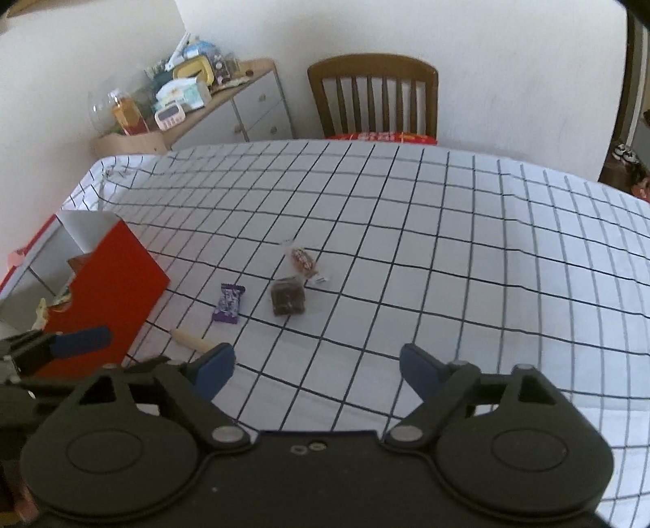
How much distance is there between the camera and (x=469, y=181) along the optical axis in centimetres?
34.3

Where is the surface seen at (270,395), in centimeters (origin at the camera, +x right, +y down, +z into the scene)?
(-4.0, 9.8, 23.4)

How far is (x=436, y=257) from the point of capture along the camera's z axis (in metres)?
0.284

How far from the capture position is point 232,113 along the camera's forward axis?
787mm

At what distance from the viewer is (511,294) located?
24.0 cm

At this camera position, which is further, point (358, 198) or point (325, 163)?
point (325, 163)

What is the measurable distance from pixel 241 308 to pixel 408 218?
0.204 meters

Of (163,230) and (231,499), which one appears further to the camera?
(163,230)

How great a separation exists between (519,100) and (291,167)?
0.859 metres

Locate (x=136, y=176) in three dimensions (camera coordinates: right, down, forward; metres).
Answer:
(-0.405, -0.224, 0.558)

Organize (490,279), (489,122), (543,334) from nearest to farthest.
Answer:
(543,334), (490,279), (489,122)

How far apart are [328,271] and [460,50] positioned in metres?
0.897

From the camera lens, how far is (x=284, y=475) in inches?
1.80

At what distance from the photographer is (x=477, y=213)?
1.009 ft

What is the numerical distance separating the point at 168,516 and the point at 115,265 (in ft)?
0.993

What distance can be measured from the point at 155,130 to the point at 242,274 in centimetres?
65.0

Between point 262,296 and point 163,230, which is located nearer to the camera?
point 262,296

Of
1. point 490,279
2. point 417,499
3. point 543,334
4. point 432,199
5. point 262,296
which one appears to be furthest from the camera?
point 432,199

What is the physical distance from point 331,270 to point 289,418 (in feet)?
0.485

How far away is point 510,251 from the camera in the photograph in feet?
0.880

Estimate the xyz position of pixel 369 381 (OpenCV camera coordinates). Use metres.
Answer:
(0.040, 0.082, 0.225)

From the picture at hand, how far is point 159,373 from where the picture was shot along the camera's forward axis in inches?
3.07

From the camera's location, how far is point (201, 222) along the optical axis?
1.318 feet
